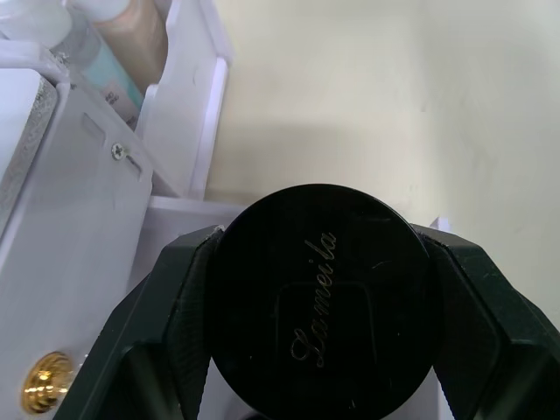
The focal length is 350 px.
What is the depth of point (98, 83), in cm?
14.5
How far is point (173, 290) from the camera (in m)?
0.062
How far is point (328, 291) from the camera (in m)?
0.073
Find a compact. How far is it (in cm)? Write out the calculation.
Pixel: (318, 301)
Edges: (206, 301), (437, 301)
Size in pixels = 437 − 206 = 231 px
Real size ≈ 4.9 cm
Depth = focal length × real size ÷ size in pixels = 350 × 4.9 ÷ 231 = 7.4 cm
